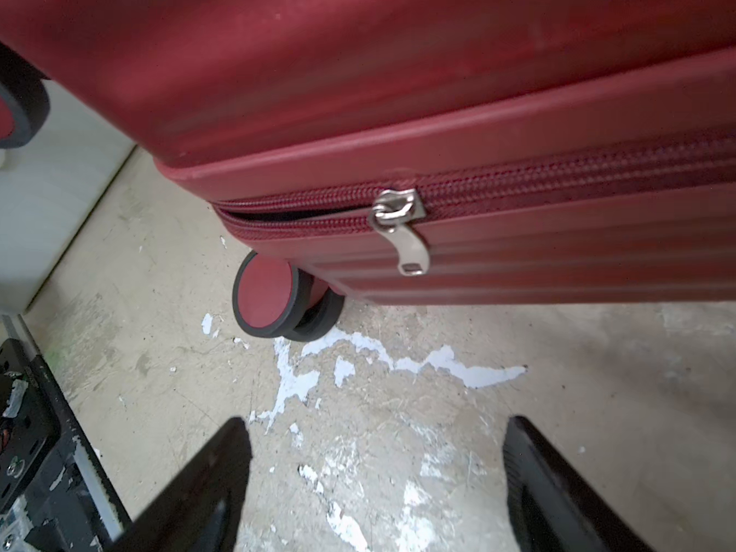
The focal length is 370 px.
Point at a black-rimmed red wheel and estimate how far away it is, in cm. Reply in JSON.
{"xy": [286, 305], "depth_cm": 19.8}
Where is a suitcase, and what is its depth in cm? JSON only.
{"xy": [465, 100], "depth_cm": 7.7}
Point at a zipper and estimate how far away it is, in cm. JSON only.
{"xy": [381, 207], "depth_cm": 10.7}
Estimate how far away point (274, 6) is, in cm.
6.9
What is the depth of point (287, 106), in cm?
8.8
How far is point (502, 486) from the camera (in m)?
0.17
